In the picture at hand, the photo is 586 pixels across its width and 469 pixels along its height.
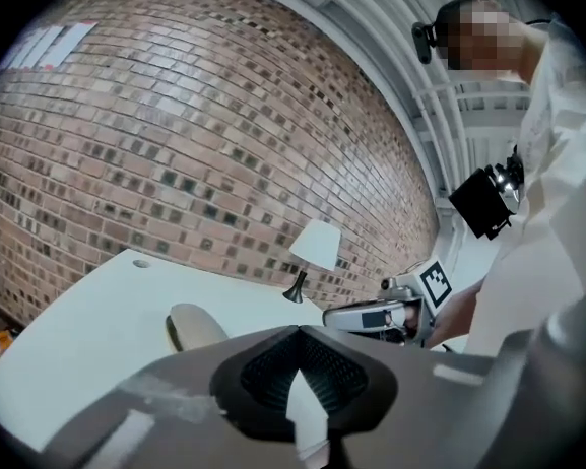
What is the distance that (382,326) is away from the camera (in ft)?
0.506

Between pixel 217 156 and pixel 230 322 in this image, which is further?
pixel 217 156

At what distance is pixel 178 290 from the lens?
0.345 metres

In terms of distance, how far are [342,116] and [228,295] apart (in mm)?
1059

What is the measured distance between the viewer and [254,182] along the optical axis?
589mm

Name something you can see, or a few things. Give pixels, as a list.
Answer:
- case (193, 329)

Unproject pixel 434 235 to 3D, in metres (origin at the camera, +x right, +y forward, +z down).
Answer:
(2.328, 2.010, -0.031)

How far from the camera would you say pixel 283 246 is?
0.699 metres

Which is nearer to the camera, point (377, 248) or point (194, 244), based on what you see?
point (194, 244)

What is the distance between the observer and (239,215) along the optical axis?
1.907 ft

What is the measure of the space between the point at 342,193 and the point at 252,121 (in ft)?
1.879

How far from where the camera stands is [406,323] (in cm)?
15.7

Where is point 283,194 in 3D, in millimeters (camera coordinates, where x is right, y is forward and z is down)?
(-40, 660, -176)

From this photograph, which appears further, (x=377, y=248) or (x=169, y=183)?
(x=377, y=248)

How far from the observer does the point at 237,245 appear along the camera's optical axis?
595mm

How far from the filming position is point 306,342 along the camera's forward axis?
0.283 feet

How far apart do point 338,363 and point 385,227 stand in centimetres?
127.0

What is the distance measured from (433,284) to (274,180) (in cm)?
61.7
